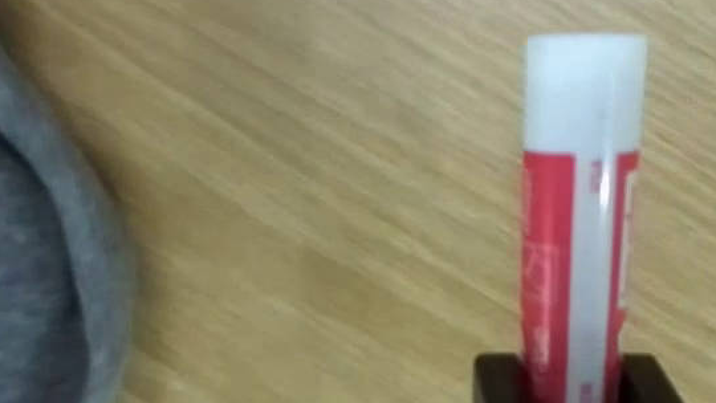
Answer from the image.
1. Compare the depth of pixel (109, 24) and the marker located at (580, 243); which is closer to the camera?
the marker located at (580, 243)
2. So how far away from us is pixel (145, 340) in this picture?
234 mm
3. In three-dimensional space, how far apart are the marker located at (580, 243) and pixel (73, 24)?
132 mm
